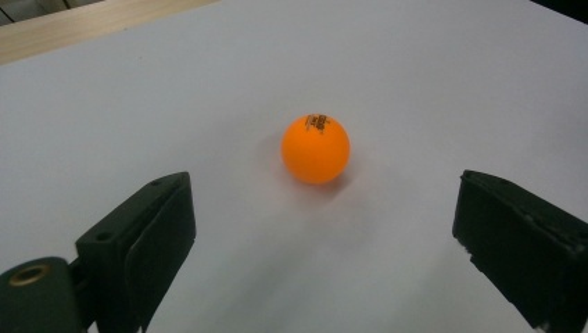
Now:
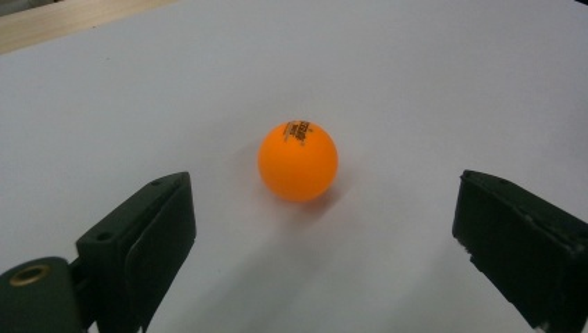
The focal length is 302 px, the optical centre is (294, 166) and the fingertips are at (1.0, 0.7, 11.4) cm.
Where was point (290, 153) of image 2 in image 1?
[311, 141]
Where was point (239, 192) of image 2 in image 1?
[260, 176]
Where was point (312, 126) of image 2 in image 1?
[329, 119]
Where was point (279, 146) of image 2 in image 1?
[301, 135]
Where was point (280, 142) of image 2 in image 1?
[303, 131]
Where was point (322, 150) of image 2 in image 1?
[337, 140]
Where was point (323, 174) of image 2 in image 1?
[337, 160]
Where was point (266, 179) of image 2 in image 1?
[288, 164]
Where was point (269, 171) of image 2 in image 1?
[291, 157]
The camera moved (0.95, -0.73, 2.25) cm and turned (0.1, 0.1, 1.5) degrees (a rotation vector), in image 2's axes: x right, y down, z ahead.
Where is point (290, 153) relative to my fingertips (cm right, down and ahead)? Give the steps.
Same point in image 1: (311, 141)
Lens distortion: small
Without the rotation = (311, 141) rotated by (-0.1, -0.1, -1.5) degrees = (310, 141)
Shift in x = 310 − 290 = 20 px
Pixels from centre = 310 − 294 = 16 px
Depth = (focal length × move right − pixels from centre × move ahead) ÷ shift = (302 × 0.95 − 16 × 2.25) ÷ 20 = (286.9 − 36) ÷ 20 = 250.9 ÷ 20 = 12.5 cm
Right of the camera = (x − centre x) × depth ÷ focal length = (290 − 294) × 12.5 ÷ 302 = -0.2 cm
Down from the camera = (y − centre y) × depth ÷ focal length = (153 − 166) × 12.5 ÷ 302 = -0.5 cm
From the fingertips = (right, down, depth) − fingertips = (-0.2, -0.5, 12.5) − (1.0, 0.7, 11.4) = (-1.2, -1.2, 1.1) cm
Between the fingers? no
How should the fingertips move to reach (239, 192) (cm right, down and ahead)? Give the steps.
Same point in image 1: (260, 176)
Lens distortion: small
Without the rotation = (260, 176) rotated by (-0.1, -0.1, -1.5) degrees = (260, 177)
Shift in x = 260 − 239 = 21 px
Pixels from centre = 260 − 294 = -34 px
Depth = (focal length × move right − pixels from centre × move ahead) ÷ shift = (302 × 0.95 − (-34) × 2.25) ÷ 21 = (286.9 − (-76.5)) ÷ 21 = 363.4 ÷ 21 = 17.3 cm
Right of the camera = (x − centre x) × depth ÷ focal length = (239 − 294) × 17.3 ÷ 302 = -3.2 cm
Down from the camera = (y − centre y) × depth ÷ focal length = (192 − 166) × 17.3 ÷ 302 = 1.5 cm
From the fingertips = (right, down, depth) − fingertips = (-3.2, 1.5, 17.3) − (1.0, 0.7, 11.4) = (-4.2, 0.8, 5.9) cm
Between the fingers? no
